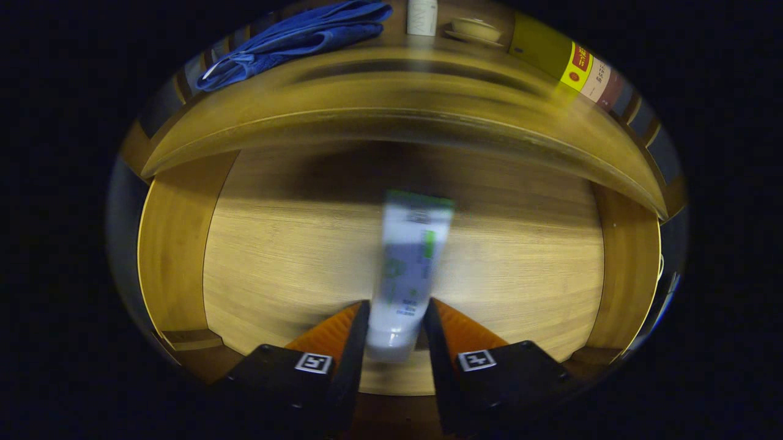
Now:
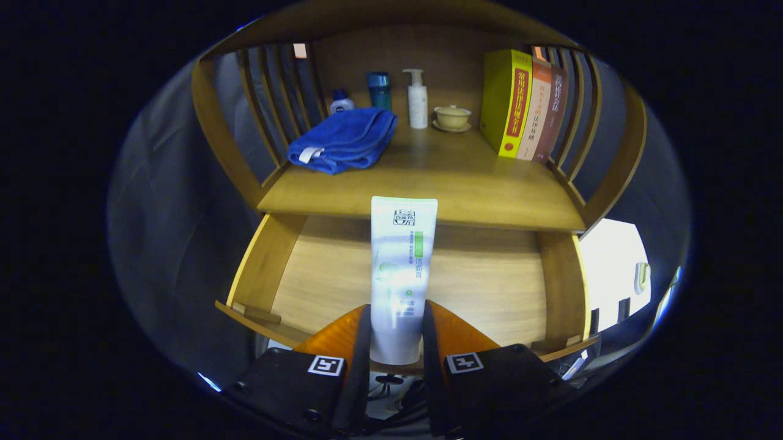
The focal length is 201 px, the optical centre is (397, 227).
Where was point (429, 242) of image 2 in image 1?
moved
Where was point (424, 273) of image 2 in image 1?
moved
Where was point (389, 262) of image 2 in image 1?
moved
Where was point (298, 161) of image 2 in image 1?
moved
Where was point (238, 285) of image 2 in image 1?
moved
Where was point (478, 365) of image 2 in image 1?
on the gripper
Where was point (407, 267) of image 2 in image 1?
moved
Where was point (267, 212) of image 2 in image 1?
moved
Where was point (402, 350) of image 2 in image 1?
moved
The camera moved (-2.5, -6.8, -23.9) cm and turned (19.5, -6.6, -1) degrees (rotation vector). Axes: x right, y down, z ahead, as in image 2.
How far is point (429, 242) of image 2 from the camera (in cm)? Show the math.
Same point in image 1: it moved, so can't triangulate
Depth ≈ 11.8 cm
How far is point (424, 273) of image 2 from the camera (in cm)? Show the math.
Same point in image 1: it moved, so can't triangulate
Depth ≈ 12.0 cm
